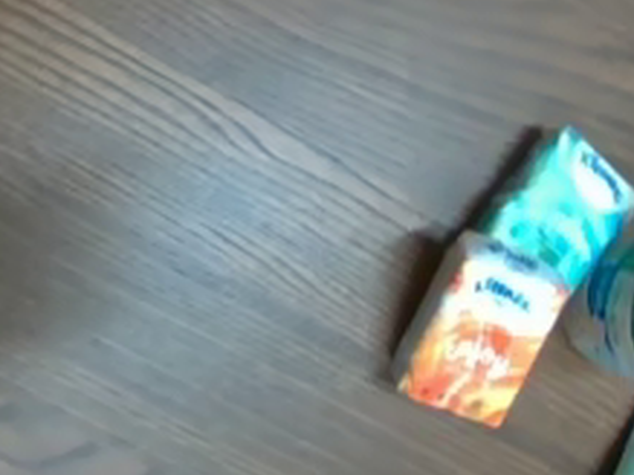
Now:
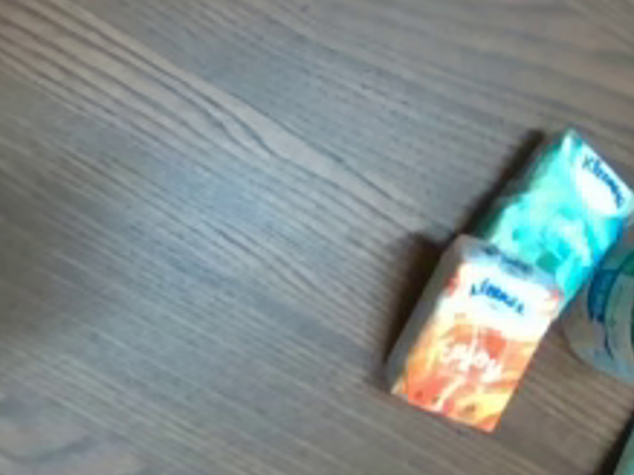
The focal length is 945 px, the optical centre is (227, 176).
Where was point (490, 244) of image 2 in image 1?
[494, 240]
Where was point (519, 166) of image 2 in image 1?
[517, 163]
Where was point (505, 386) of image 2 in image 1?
[511, 382]
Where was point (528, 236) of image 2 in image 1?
[526, 232]
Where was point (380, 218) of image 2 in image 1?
[379, 218]
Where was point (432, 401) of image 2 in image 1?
[438, 397]
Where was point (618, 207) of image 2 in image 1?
[616, 202]
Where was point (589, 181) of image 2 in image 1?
[587, 176]
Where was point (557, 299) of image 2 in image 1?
[562, 295]
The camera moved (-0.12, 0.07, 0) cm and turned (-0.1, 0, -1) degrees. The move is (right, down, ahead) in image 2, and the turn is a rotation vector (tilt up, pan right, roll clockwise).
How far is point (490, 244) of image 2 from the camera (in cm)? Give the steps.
In image 1: (494, 240)
Lens distortion: small
With the camera's turn undone = (494, 240) rotated by (0.1, 0, 1) degrees = (493, 243)
Disparity in x = 493 - 490 = 3 px, too small to triangulate
Depth by eye: about 40.7 cm
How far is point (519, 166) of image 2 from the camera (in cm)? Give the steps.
In image 1: (517, 163)
Lens distortion: small
With the camera's turn undone = (517, 163) rotated by (0.1, 0, 1) degrees = (517, 166)
Disparity in x = 517 - 519 = -2 px, too small to triangulate
Depth by eye: about 45.3 cm
